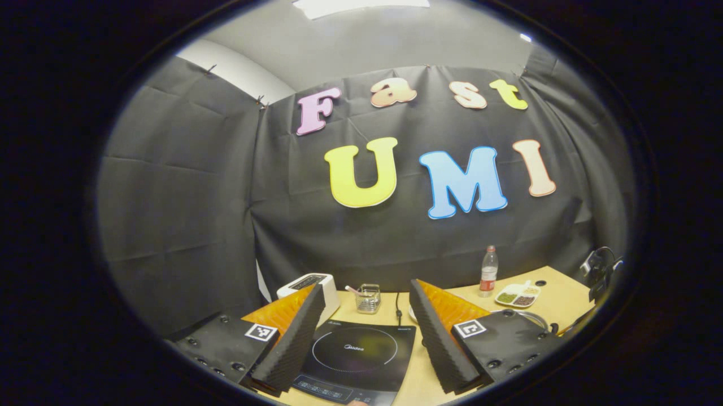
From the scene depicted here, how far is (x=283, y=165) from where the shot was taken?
36.83 inches

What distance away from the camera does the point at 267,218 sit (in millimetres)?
919

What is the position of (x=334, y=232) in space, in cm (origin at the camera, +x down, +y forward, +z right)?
(13.5, 82.7, -12.7)

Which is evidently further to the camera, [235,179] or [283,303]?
[235,179]

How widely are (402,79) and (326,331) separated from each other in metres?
1.377

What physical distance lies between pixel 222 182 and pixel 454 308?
43.81 inches

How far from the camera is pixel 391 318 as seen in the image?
0.530 meters

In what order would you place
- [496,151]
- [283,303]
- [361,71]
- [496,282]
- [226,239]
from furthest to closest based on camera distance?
[361,71]
[226,239]
[496,151]
[496,282]
[283,303]

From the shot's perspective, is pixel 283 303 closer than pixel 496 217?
Yes

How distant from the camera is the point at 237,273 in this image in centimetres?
74.0

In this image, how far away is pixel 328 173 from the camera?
84.8 centimetres

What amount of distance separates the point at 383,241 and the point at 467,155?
1.946 ft

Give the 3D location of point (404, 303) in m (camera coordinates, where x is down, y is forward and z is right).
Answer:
(0.449, 0.623, 0.172)

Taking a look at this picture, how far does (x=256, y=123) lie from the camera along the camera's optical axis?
1.062 meters

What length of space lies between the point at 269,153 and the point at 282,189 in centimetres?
32.0

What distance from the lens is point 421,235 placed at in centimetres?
73.8

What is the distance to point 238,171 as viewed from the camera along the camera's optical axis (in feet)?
2.923

